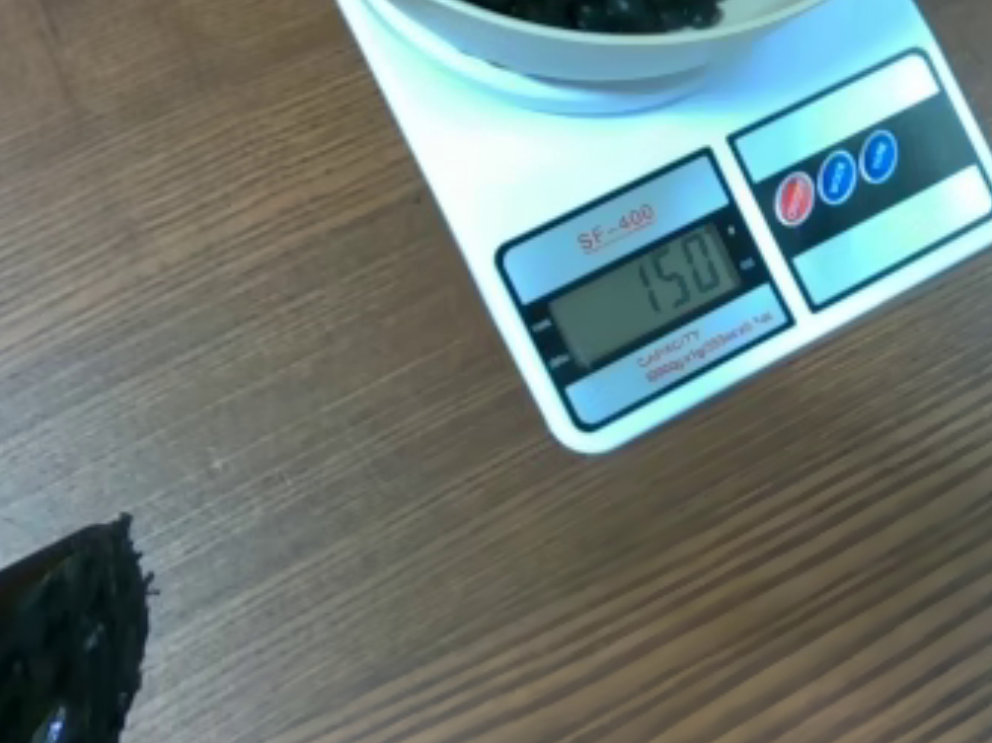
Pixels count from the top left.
Along the approach direction, how far must the gripper still advance to reach the display?
1. 0.089 m
2. 0.026 m
3. 0.165 m
4. 0.048 m

3

How much further along its pointing direction must the tool tip go to reach the level of the scale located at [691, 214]?
1. 0.093 m
2. 0.050 m
3. 0.323 m
4. 0.173 m

4

Please report the left/right offset of the scale from the gripper.
1. right: 0.022 m
2. left: 0.022 m

1

Give the lateral move that would center the gripper on the display. In m, please.

Right: 0.018 m.

